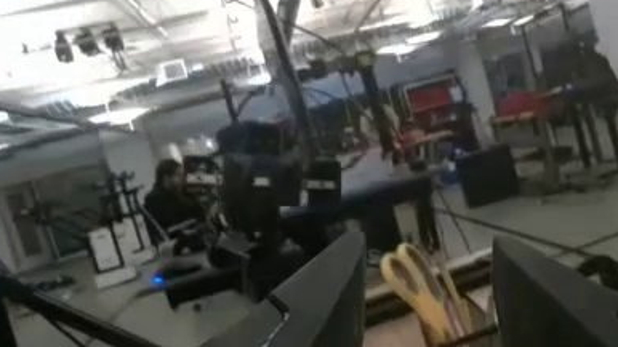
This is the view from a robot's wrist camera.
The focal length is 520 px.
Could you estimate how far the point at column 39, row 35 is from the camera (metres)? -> 4.550 metres
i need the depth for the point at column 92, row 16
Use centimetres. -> 458.0 centimetres
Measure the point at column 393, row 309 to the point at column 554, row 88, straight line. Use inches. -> 181.3 inches
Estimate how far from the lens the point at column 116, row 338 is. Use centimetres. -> 73.8 centimetres
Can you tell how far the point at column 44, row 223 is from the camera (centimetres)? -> 480.5 centimetres
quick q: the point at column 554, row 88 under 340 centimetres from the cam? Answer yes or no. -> no
